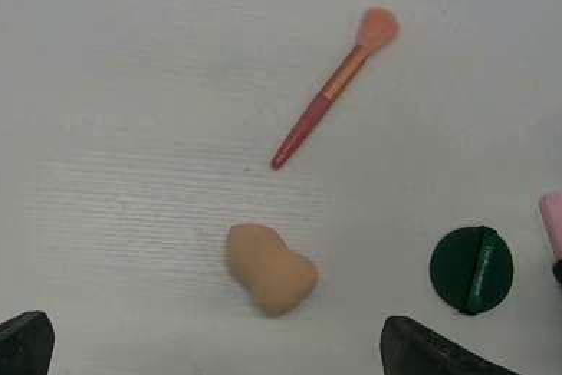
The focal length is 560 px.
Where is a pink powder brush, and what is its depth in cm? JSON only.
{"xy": [378, 29], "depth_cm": 33.6}
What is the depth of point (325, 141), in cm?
33.6
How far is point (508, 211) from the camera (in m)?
0.341
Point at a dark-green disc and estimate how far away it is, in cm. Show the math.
Pixel: (470, 269)
Edge pixels: (471, 227), (471, 313)
Span in the image = 313 - 227 = 86 px
Actual span ~ 5.1 cm
Depth = focal length * actual span / span in the image = 560 * 5.1 / 86 = 33.2 cm
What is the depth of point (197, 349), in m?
0.323
